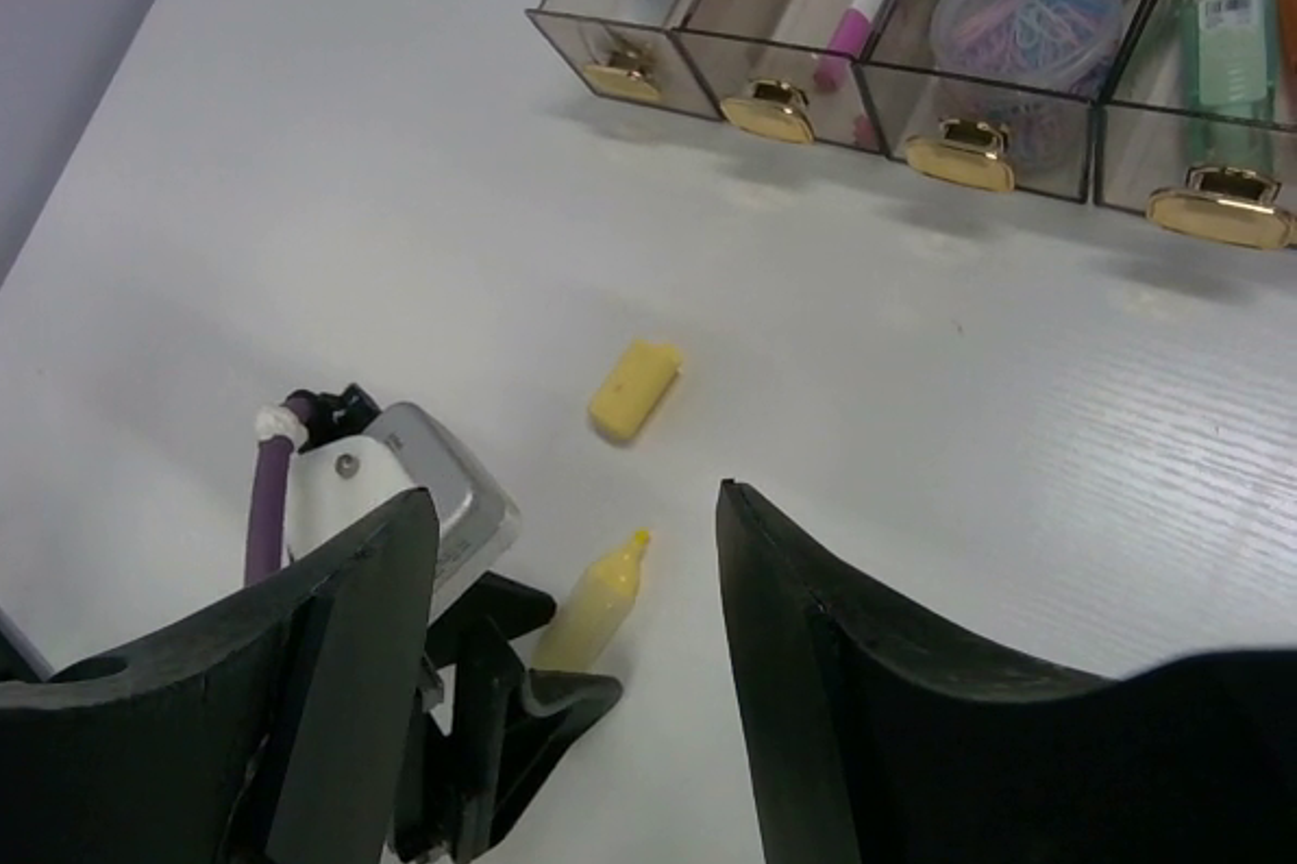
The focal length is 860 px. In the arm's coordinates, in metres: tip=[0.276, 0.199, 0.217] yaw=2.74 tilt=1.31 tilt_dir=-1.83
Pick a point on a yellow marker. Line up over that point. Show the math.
Yellow marker: at (597, 606)
Where the gripper would land: (840, 633)
Gap right in the picture ≈ -0.095 m
Gap up in the picture ≈ 0.016 m
Picture right, in the arm's axes = (cos(yaw), sin(yaw)) = (cos(2.74), sin(2.74)) = (-0.920, 0.391)
Picture up, in the arm's axes = (-sin(yaw), cos(yaw)) = (-0.391, -0.920)
Move = gap right · picture right + gap up · picture up = -0.095 · (-0.920, 0.391) + 0.016 · (-0.391, -0.920) = (0.081, -0.052) m
Goal = tip + move = (0.276, 0.199) + (0.081, -0.052) = (0.357, 0.147) m
Length of the move = √(0.081² + (-0.052)²) = 0.096 m
Lined up before moving (within 0.02 m)? 0.096 ≥ 0.02, so no
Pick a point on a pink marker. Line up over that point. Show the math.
Pink marker: at (854, 29)
Where the gripper would land: (840, 633)
Gap right in the picture ≈ 0.040 m
Gap up in the picture ≈ 0.244 m
Picture right, in the arm's axes = (cos(yaw), sin(yaw)) = (cos(2.74), sin(2.74)) = (-0.920, 0.391)
Picture up, in the arm's axes = (-sin(yaw), cos(yaw)) = (-0.391, -0.920)
Move = gap right · picture right + gap up · picture up = 0.040 · (-0.920, 0.391) + 0.244 · (-0.391, -0.920) = (-0.132, -0.209) m
Goal = tip + move = (0.276, 0.199) + (-0.132, -0.209) = (0.144, -0.010) m
Length of the move = √((-0.132)² + (-0.209)²) = 0.247 m
Lined up before moving (within 0.02 m)? 0.247 ≥ 0.02, so no
